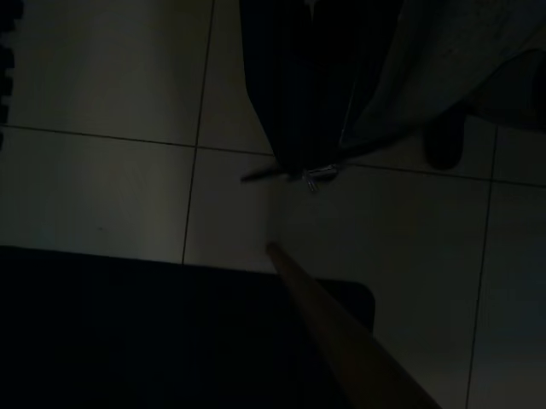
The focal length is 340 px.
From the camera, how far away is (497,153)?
648mm

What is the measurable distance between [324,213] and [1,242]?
2.057ft

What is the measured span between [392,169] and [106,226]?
1.828 ft

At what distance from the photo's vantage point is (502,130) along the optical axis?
645 millimetres

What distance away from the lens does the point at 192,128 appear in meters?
0.636

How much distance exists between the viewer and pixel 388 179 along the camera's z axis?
2.128ft

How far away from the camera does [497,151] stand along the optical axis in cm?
64.7

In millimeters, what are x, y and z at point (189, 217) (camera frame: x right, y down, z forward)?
(-160, 14, 645)

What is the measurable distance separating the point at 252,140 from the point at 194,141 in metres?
0.109

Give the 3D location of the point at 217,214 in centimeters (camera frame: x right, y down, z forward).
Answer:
(-10.6, 0.8, 64.6)

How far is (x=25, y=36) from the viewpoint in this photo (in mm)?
633

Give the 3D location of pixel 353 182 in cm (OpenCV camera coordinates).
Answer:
(15.4, -5.3, 65.0)

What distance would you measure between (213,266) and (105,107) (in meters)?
0.364

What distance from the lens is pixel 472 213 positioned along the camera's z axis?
25.76 inches

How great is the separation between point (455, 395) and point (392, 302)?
23.7cm

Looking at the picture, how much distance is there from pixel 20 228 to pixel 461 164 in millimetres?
859

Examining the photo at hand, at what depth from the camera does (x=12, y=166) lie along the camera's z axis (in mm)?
641

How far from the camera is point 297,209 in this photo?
2.145ft
